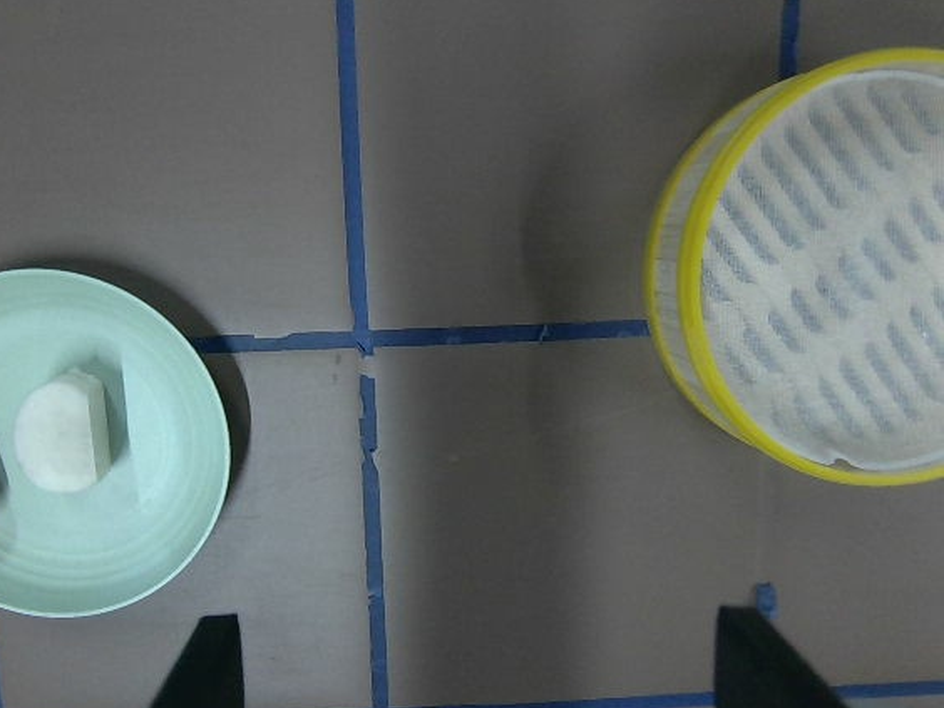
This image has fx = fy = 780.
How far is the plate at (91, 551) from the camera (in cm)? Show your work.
Real size: about 20.2 cm
Opposite edges: (51, 270), (51, 615)
Size in pixels = 615 - 270 = 345 px
Depth = focal length * real size / size in pixels = 780 * 20.2 / 345 = 45.7 cm
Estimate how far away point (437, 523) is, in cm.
47.4
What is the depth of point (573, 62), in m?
0.434
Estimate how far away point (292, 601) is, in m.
0.479
